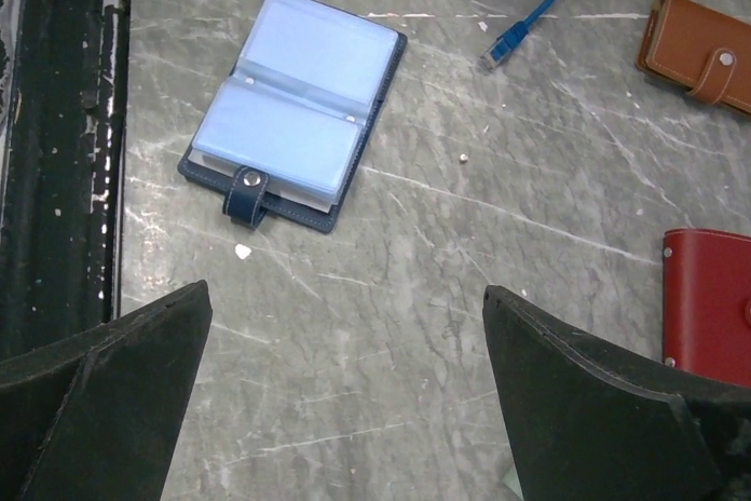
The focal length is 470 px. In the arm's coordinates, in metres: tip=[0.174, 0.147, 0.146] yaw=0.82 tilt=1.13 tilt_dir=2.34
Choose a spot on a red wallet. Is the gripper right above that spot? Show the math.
Red wallet: at (725, 289)
Where the gripper would land: (328, 330)
Offset right in the image ≈ 0.251 m
Offset up in the image ≈ 0.025 m
Image right, in the arm's axes = (cos(yaw), sin(yaw)) = (cos(0.82), sin(0.82)) = (0.682, 0.731)
Image up, in the arm's axes = (-sin(yaw), cos(yaw)) = (-0.731, 0.682)
Move = offset right · image right + offset up · image up = 0.251 · (0.682, 0.731) + 0.025 · (-0.731, 0.682) = (0.153, 0.201) m
Target = tip + move = (0.174, 0.147) + (0.153, 0.201) = (0.327, 0.348) m
Distance to move = √(0.153² + 0.201²) = 0.253 m
Lined up (within 0.02 m)? 0.253 ≥ 0.02, so no
